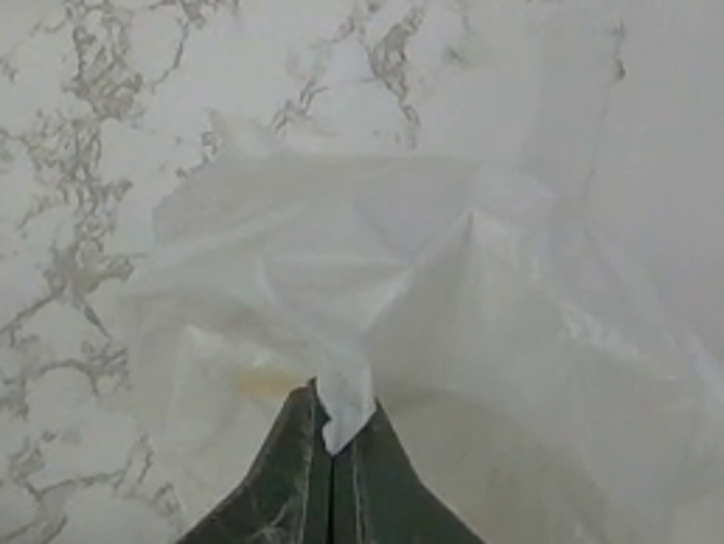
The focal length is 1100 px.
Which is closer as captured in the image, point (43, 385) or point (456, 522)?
point (456, 522)

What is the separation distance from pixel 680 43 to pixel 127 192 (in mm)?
182

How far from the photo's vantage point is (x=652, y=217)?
32.1 cm

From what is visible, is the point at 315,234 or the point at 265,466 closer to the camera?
the point at 265,466

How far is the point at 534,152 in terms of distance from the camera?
13.26 inches

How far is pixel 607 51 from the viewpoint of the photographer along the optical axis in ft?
1.14

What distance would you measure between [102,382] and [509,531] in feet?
0.59

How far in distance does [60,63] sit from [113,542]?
0.17m

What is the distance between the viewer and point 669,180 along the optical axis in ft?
1.07

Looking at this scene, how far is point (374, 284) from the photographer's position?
0.521ft

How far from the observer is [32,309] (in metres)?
0.34

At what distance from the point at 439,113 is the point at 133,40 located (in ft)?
0.38

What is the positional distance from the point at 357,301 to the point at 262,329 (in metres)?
0.02

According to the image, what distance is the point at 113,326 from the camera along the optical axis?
335 millimetres

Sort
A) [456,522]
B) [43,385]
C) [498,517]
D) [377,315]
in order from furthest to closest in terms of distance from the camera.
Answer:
[43,385], [498,517], [377,315], [456,522]

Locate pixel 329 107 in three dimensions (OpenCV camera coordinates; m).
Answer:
(-0.011, -0.053, 0.357)

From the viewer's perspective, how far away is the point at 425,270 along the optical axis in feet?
0.52

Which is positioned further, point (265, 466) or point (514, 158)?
point (514, 158)

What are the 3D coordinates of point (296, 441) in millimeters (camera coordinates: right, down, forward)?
(-7, 19, 124)

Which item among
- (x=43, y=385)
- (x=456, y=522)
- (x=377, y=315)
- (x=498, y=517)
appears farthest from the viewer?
(x=43, y=385)

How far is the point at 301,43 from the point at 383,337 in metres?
0.23

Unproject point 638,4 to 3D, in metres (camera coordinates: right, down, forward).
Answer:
(0.089, -0.087, 0.355)

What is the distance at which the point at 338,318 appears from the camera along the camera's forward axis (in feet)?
0.52
